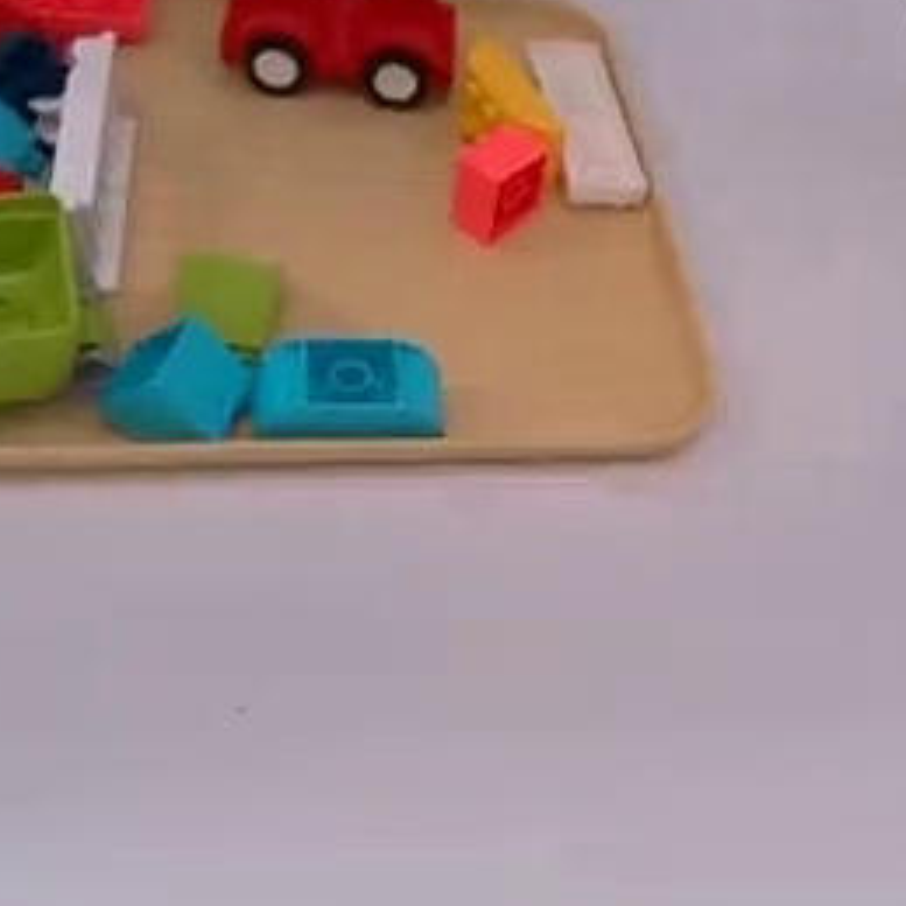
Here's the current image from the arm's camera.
### Could you work out the distance between the red car at 386,36 and the turquoise block at 323,386?
[1] 5.1 inches
[2] 3.6 inches
[3] 7.3 inches
[4] 10.3 inches
3

### Please tell me how long the turquoise block at 323,386 is.
[1] 1.3 inches
[2] 4.1 inches
[3] 2.3 inches
[4] 7.1 inches
3

### Find the depth of the red car at 386,36.
[1] 11.3 inches
[2] 21.8 inches
[3] 3.1 inches
[4] 5.9 inches
2

